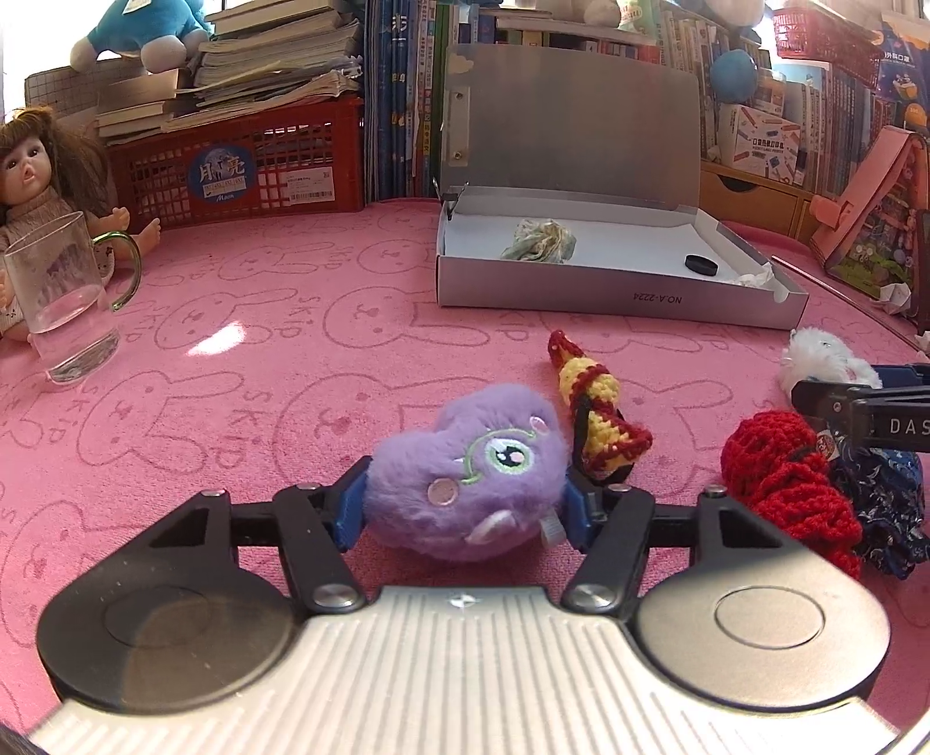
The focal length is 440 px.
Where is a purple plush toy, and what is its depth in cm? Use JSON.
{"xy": [468, 485], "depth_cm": 12.0}
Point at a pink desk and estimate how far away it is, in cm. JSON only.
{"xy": [244, 360], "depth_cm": 23.3}
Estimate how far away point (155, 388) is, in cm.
20.9
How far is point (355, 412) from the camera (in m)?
0.20
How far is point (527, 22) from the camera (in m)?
0.40
